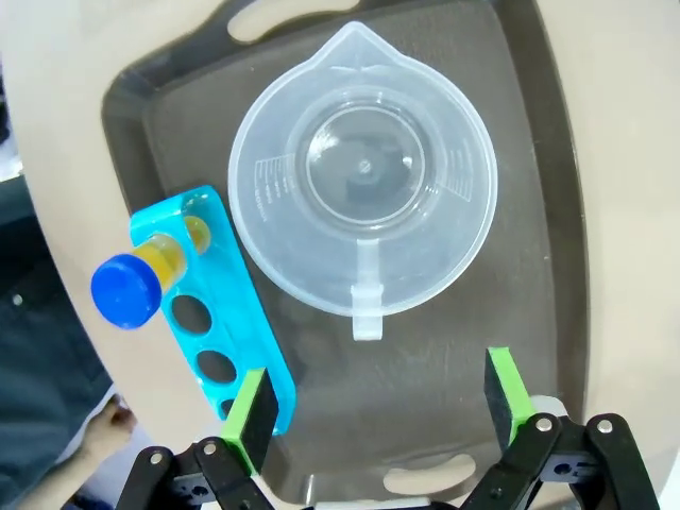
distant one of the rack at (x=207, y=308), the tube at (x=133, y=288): The rack.
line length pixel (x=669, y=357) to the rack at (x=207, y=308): 0.415 metres.
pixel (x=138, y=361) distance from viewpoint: 0.307 metres.
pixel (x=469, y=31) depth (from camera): 0.205 metres.
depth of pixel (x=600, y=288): 0.259 metres.
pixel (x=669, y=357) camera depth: 0.275 metres.
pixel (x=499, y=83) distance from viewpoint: 0.214 metres.
